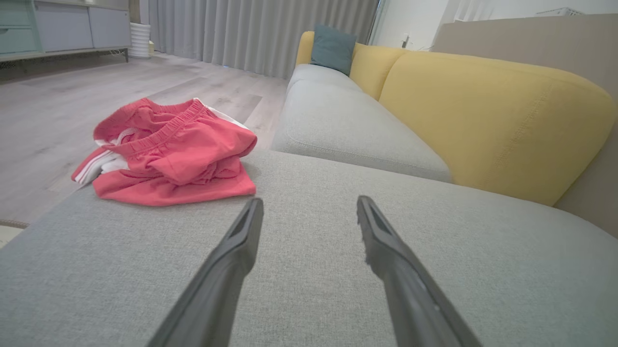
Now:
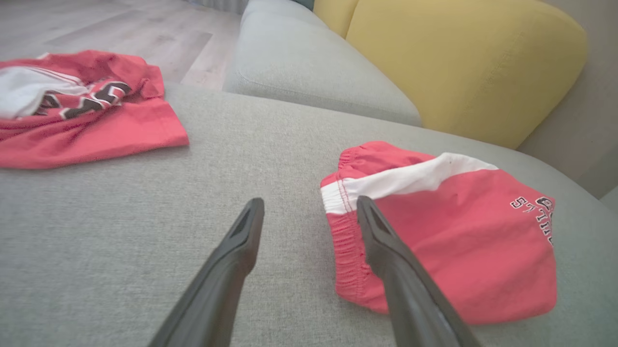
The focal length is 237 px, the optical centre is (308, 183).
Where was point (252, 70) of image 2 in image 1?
[298, 132]
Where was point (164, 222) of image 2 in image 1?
hidden
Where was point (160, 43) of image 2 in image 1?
[219, 104]
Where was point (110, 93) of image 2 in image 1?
hidden
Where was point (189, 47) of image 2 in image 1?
[243, 108]
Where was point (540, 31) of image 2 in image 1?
[560, 96]
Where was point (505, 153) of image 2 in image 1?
[536, 209]
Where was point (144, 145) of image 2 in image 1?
[225, 193]
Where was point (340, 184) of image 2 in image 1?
hidden
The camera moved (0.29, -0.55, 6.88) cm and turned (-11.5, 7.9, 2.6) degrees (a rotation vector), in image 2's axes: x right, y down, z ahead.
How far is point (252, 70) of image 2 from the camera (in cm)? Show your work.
Same point in image 1: (298, 132)
Lens distortion: small
Without the rotation = (298, 132) rotated by (11.5, -7.9, -2.6) degrees = (259, 79)
Parallax in y = 79 - 70 = 9 px, too small to triangulate
Depth ≈ 56.8 cm
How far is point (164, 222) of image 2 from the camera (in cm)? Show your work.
Same point in image 1: hidden, so can't triangulate
Depth ≈ 17.3 cm
